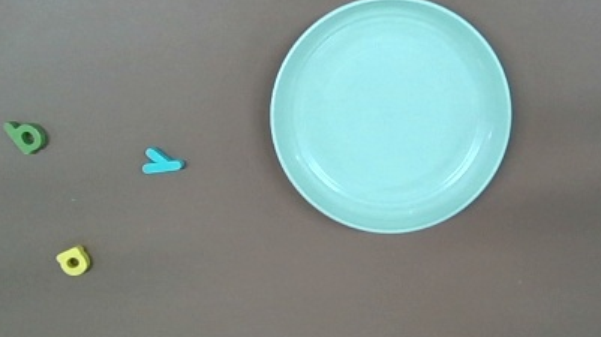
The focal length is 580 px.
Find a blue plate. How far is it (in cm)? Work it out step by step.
Location: (391, 111)
Edges: (272, 114), (510, 114)
Apparent size = 510 - 272 = 238 px
Real size ≈ 19.7 cm
Distance = focal length × real size / apparent size = 580 × 19.7 / 238 = 48.0 cm
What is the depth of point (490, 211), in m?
0.523
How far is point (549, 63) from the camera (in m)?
0.491
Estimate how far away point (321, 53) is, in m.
0.483
